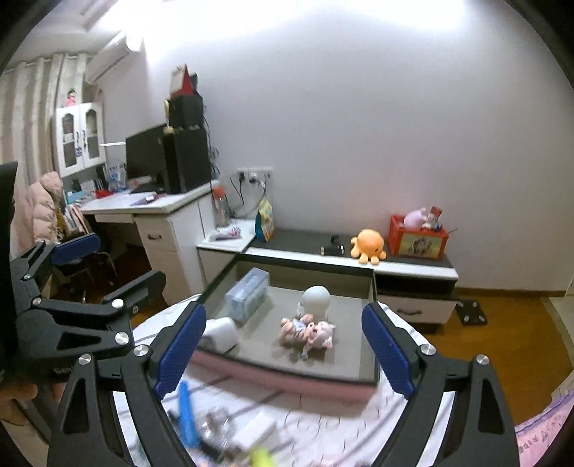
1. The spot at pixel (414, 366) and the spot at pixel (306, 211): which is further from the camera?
the spot at pixel (306, 211)
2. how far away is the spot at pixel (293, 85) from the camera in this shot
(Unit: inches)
roughly 39.6 inches
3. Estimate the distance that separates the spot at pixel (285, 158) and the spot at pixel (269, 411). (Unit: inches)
roughly 48.8 inches
